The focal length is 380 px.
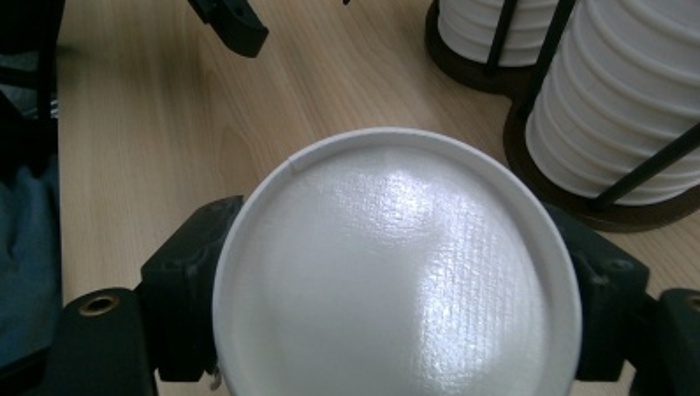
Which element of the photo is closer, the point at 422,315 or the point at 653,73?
the point at 422,315

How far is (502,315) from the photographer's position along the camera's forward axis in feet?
0.244

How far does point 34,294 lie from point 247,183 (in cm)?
13.8

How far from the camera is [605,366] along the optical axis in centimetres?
7.4

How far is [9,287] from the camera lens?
0.208 meters

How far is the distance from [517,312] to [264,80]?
25.1 cm

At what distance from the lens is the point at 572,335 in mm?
71

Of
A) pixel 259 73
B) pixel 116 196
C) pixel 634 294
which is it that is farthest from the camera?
pixel 259 73

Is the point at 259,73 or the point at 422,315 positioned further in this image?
the point at 259,73

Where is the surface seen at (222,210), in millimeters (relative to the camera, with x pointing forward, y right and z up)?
(88, -29, -3)

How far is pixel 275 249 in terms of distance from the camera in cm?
7.7

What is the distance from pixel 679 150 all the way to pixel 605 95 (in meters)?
0.031

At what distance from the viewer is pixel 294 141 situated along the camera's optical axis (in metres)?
0.253

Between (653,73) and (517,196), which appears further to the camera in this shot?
(653,73)

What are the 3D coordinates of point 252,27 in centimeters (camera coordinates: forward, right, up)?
(14.5, -3.7, 6.5)

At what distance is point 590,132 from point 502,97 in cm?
8.9

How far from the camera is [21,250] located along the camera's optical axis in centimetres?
23.0

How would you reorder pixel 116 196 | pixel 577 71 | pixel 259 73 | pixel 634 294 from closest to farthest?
1. pixel 634 294
2. pixel 577 71
3. pixel 116 196
4. pixel 259 73

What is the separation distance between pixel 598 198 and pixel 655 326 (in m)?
0.141

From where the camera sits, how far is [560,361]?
0.231 ft

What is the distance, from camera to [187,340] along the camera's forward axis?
0.230 feet

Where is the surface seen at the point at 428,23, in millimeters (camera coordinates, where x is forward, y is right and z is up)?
(265, 54, 120)
